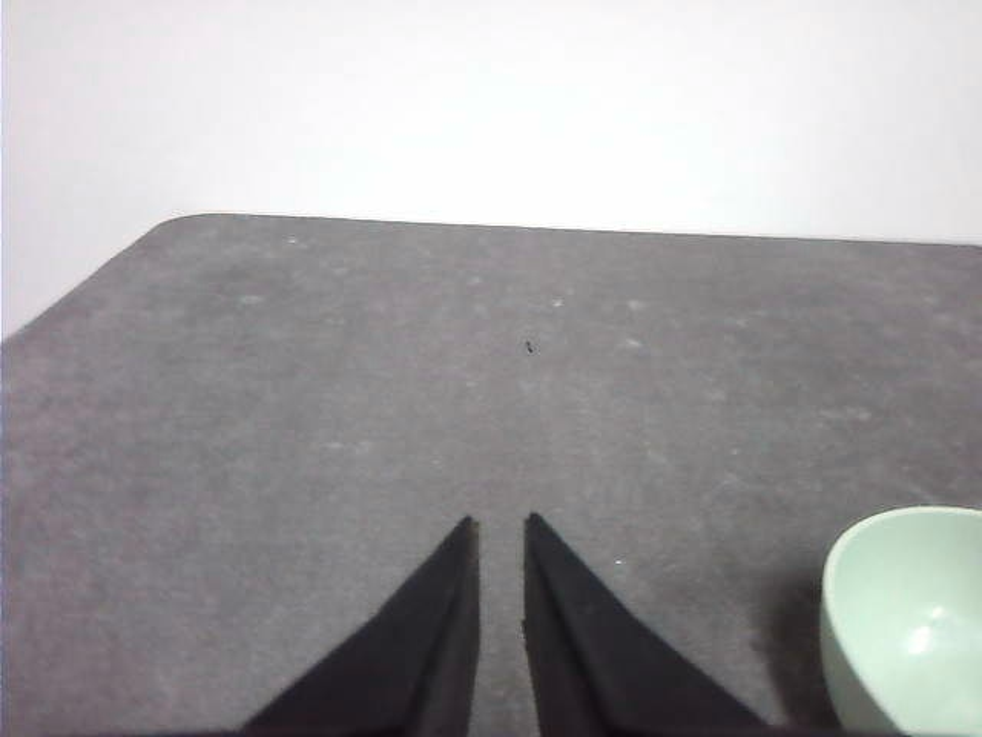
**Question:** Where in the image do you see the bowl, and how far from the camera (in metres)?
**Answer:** 913,616, 0.267 meters

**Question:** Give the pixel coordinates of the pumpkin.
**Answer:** no pumpkin visible

